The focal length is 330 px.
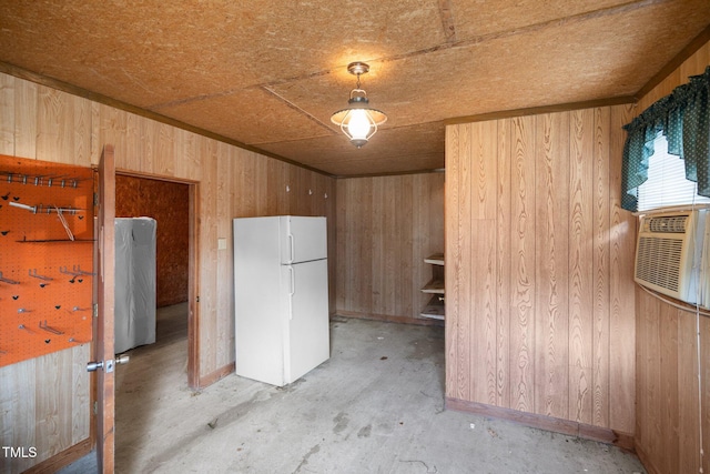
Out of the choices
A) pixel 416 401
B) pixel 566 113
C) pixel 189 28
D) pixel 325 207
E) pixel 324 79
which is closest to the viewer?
pixel 189 28

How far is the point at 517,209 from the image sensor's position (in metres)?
2.58

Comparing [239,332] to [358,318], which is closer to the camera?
[239,332]

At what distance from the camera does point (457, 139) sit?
2.75 m

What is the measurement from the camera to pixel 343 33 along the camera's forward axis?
5.13ft

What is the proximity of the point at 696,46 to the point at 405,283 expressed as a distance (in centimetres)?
419

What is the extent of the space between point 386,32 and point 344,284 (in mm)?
4609

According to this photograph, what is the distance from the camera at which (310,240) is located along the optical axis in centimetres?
350

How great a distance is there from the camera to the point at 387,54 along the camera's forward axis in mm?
1749

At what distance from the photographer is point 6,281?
1891 mm

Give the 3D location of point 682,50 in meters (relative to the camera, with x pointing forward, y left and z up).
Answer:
(1.70, -1.69, 0.96)

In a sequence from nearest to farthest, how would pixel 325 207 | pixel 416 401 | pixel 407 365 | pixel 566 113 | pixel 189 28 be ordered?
pixel 189 28
pixel 566 113
pixel 416 401
pixel 407 365
pixel 325 207

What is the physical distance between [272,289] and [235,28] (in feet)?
7.34

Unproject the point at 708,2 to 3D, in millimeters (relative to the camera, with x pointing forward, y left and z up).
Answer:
(1338, -1434, 950)

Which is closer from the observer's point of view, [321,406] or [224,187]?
[321,406]

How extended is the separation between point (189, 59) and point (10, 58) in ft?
3.16

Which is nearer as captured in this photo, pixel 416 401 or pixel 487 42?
pixel 487 42

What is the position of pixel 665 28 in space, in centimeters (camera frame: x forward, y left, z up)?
(152, -143, 96)

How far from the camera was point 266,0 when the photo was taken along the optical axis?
1331 mm

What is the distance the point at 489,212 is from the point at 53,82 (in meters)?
3.11

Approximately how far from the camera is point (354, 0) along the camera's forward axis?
1.34 m

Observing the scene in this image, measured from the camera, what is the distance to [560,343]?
8.15 ft

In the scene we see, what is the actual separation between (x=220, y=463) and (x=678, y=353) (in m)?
2.76
